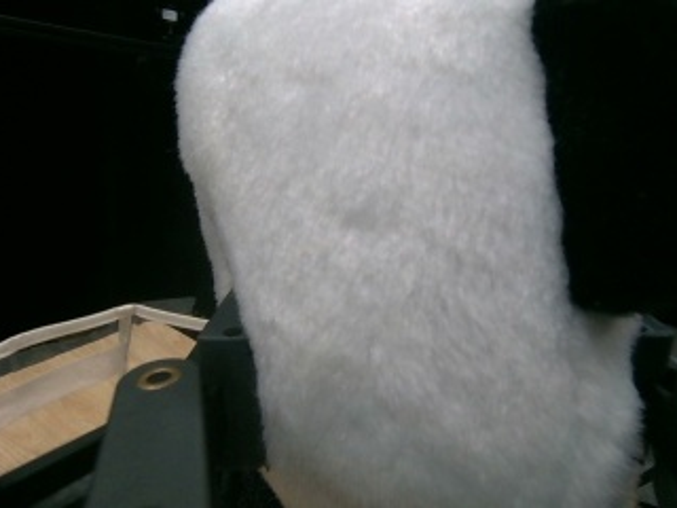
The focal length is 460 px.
Q: Distance of point (309,305) from the lens?
A: 1 cm
B: 7 cm
C: 3 cm
A: B
Q: the depth at point (390,386)?
A: 4 cm
B: 15 cm
C: 6 cm
D: 10 cm
A: C
Q: Report the depth value at point (360,396).
A: 6 cm
B: 11 cm
A: A
